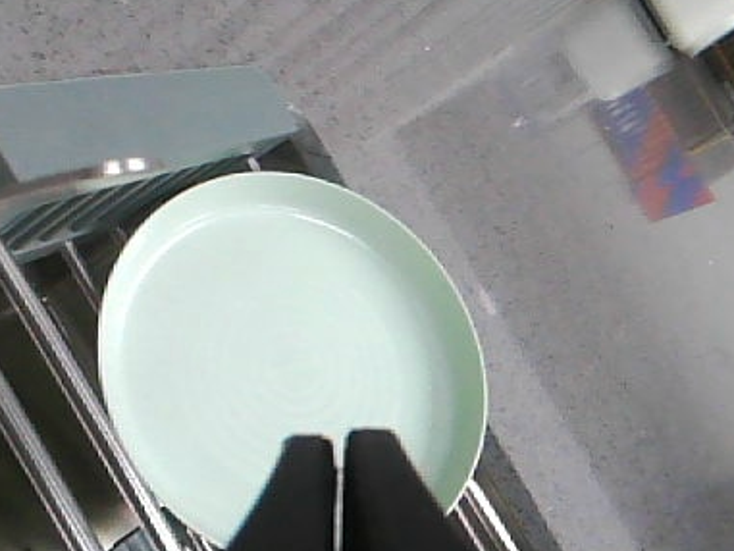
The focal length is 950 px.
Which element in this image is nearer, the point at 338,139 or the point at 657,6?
the point at 338,139

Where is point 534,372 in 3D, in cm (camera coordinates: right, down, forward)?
(9.9, 5.8, 56.6)

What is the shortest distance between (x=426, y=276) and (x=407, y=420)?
0.07 m

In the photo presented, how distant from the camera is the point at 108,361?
1.213 ft

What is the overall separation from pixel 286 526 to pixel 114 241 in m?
0.34

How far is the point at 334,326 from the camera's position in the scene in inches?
17.80

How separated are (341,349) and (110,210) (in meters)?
0.13

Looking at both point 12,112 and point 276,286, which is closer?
point 12,112

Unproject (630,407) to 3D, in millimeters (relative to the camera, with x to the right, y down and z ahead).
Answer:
(185, 93, 677)

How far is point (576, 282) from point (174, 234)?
383 mm

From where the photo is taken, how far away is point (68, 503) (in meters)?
0.32

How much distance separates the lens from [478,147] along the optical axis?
68.0cm

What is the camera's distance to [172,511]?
0.35 meters

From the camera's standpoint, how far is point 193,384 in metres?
0.40

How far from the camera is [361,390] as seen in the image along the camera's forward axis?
446mm

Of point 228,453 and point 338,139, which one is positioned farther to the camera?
point 338,139

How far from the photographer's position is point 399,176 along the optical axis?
0.54 metres

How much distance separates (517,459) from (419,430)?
72 millimetres

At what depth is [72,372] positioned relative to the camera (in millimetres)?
303

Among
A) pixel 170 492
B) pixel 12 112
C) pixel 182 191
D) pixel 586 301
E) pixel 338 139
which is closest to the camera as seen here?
pixel 12 112

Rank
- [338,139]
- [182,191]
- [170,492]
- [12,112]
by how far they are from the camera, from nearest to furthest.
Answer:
[12,112], [170,492], [182,191], [338,139]

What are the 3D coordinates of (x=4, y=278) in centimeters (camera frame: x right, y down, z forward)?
(-11.7, 0.1, 30.4)

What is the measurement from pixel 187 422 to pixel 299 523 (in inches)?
12.32
